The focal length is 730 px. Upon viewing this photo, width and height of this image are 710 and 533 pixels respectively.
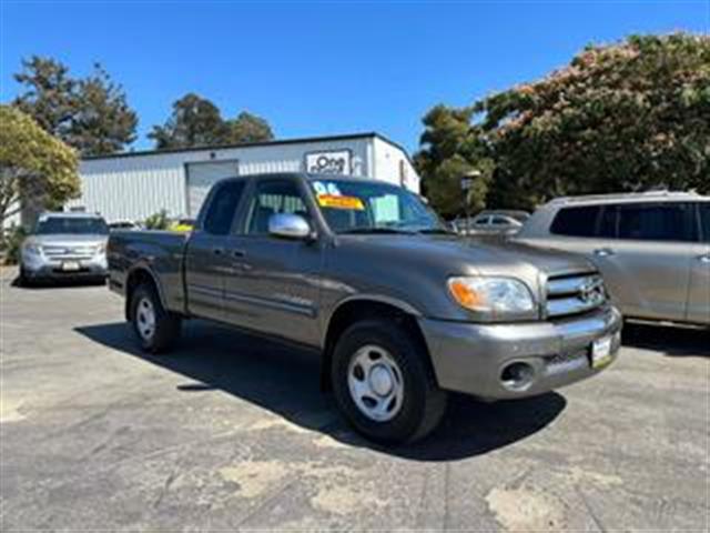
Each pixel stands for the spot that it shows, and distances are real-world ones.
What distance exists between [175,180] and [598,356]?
29.0 meters

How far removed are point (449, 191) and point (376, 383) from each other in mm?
38921

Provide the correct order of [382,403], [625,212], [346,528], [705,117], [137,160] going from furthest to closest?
[137,160], [705,117], [625,212], [382,403], [346,528]

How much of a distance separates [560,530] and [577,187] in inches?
499

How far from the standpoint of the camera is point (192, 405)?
228 inches

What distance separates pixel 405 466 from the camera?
4.45m

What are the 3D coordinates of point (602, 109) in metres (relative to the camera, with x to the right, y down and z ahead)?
(4.80, -3.04, 14.10)

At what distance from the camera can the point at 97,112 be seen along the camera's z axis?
64250 millimetres

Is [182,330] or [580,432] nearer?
[580,432]

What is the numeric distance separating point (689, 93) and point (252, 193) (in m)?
9.77

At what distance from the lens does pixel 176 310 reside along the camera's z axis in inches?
285

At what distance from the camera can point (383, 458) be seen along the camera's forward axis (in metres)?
4.61

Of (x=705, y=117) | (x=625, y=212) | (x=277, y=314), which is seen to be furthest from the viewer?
(x=705, y=117)

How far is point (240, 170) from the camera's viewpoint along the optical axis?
30531 mm

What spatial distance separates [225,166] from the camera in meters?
31.0

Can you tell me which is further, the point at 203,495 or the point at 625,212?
the point at 625,212

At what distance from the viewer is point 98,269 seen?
50.1 ft

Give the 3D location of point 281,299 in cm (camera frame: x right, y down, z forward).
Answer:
(-57, 25, 567)

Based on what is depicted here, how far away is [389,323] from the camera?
15.6 feet

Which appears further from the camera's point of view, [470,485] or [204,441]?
[204,441]

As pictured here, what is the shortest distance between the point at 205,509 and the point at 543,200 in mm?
16842

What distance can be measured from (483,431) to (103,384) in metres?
3.47

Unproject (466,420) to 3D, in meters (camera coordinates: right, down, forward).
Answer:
(0.82, 1.14, 5.38)
